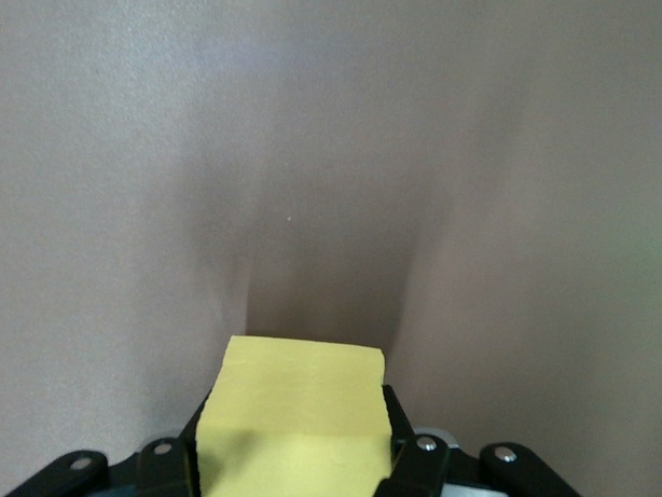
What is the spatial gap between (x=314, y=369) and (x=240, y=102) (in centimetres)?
10.9

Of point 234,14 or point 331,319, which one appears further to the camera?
point 331,319

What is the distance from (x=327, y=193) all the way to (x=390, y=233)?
36 mm

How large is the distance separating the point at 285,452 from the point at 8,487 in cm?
15.2

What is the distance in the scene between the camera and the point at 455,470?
109 millimetres

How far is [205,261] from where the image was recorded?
179 mm

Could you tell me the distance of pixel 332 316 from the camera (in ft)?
0.64

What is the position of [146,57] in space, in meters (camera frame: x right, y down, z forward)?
(-0.071, -0.073, 0.159)

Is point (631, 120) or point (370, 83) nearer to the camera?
point (370, 83)

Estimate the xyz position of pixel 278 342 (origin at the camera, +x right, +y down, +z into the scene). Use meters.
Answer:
(-0.020, 0.035, 0.156)

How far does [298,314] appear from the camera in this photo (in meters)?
0.19

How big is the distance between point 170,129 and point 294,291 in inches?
3.37

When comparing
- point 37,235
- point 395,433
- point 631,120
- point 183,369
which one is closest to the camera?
point 395,433

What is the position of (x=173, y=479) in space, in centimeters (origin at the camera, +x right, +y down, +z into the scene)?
(-3.6, 5.2, 9.3)

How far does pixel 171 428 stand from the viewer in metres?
0.19

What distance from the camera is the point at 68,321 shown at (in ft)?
0.56

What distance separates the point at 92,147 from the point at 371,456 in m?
0.15

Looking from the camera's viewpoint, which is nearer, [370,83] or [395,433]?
[395,433]

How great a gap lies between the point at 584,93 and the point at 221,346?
0.694 ft

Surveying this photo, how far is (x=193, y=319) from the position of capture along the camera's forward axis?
0.598ft

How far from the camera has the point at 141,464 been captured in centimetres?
10.4

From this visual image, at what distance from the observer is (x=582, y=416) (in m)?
0.24

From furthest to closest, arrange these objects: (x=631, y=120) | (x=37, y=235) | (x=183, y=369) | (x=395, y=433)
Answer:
(x=631, y=120)
(x=183, y=369)
(x=37, y=235)
(x=395, y=433)
